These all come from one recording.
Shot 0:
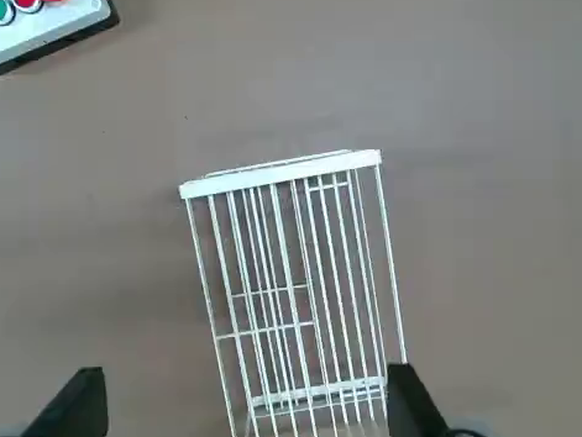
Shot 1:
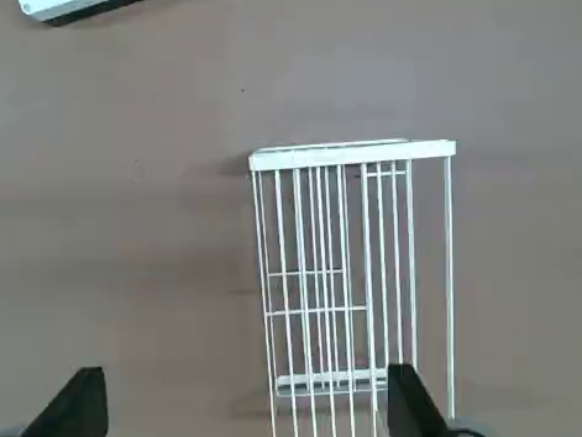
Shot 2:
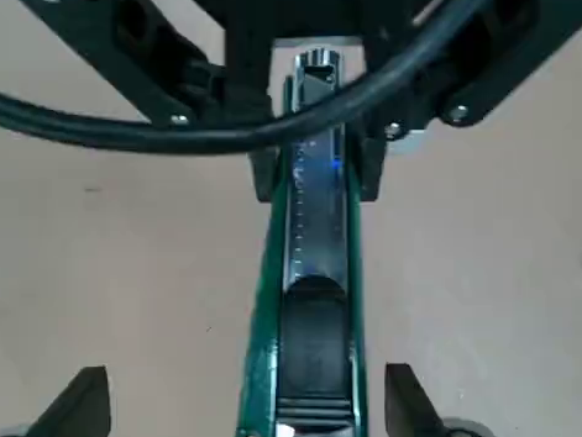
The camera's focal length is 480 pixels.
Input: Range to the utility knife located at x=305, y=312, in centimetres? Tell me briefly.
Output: 13.8 cm, roughly.
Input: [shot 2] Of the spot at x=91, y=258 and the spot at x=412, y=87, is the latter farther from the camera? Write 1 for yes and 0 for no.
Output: 0
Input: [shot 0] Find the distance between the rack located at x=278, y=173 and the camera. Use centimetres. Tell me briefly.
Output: It's roughly 41.9 cm from the lens.
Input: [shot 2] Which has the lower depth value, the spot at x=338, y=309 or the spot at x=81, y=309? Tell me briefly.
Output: I'd say the spot at x=338, y=309.
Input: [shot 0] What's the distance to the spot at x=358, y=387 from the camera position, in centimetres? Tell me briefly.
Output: Its depth is about 63.4 cm.
